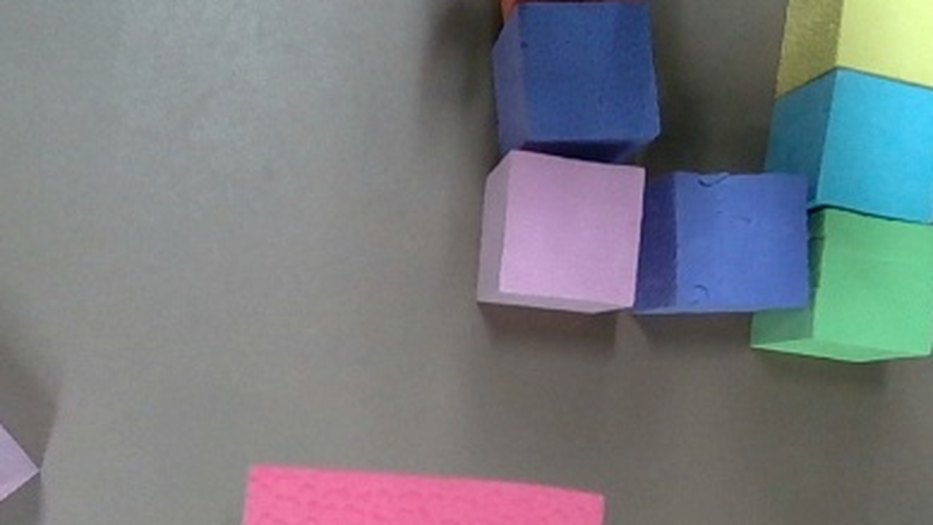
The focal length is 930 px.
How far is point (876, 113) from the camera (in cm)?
41.7
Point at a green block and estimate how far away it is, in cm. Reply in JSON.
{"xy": [869, 312], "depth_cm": 41.5}
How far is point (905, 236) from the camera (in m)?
0.418
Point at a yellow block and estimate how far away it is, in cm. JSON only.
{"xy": [879, 10], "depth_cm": 41.7}
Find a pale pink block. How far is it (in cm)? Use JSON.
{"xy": [560, 216], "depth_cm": 39.1}
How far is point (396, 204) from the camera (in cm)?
44.3
